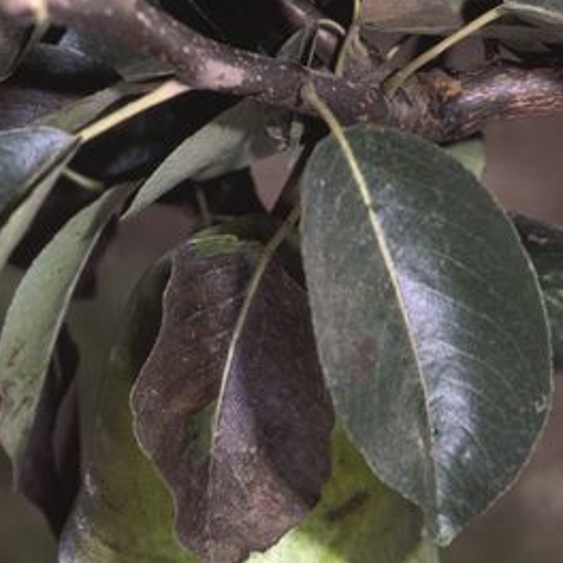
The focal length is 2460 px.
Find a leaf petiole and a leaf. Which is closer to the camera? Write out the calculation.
Leaf petiole: pixel (442, 47), depth ~ 45.2 cm
Leaf: pixel (425, 323), depth ~ 41.0 cm
Depths: 41.0 < 45.2
Closer to the camera: leaf
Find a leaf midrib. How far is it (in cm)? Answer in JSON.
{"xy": [393, 276], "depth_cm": 40.9}
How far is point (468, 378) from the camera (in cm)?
41.0
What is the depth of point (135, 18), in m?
0.370
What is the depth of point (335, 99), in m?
0.426
